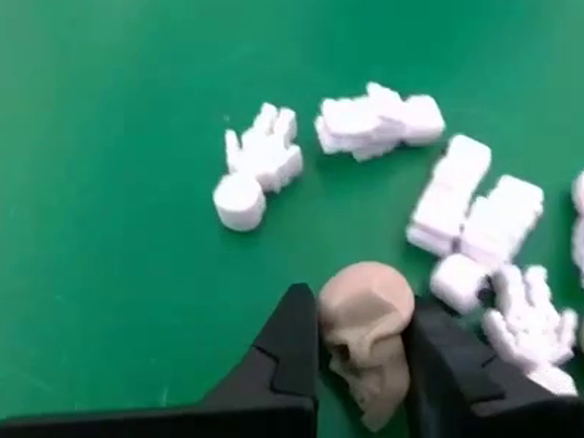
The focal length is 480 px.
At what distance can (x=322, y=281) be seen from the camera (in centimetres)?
11.4

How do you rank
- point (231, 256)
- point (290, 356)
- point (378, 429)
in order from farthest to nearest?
point (231, 256), point (378, 429), point (290, 356)

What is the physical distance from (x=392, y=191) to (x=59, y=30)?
0.12 meters

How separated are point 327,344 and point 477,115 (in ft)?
0.28

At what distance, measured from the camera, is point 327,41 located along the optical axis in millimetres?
154

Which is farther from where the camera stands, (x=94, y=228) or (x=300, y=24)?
(x=300, y=24)

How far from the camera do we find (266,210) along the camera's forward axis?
12.5 cm

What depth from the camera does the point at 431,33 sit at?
0.15 m

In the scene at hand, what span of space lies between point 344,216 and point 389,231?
0.01 meters

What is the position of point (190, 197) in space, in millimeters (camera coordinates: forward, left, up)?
(128, 27, 6)

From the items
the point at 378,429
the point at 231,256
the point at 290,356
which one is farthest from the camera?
the point at 231,256

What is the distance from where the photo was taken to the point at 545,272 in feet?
0.34

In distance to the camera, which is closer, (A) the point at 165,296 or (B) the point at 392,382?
(B) the point at 392,382

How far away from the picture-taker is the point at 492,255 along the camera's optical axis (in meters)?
0.10

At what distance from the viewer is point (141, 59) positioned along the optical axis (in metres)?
0.15

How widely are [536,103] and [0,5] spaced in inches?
6.91

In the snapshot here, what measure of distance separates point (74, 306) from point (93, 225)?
0.02 metres

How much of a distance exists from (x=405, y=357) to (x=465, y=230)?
36 mm

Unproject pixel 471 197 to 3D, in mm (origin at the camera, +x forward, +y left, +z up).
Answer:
(123, -47, 6)

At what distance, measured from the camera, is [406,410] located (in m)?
0.09

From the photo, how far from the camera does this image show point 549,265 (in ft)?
0.37

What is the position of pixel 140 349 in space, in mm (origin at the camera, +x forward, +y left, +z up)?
(108, 34, -29)

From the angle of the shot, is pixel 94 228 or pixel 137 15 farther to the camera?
pixel 137 15
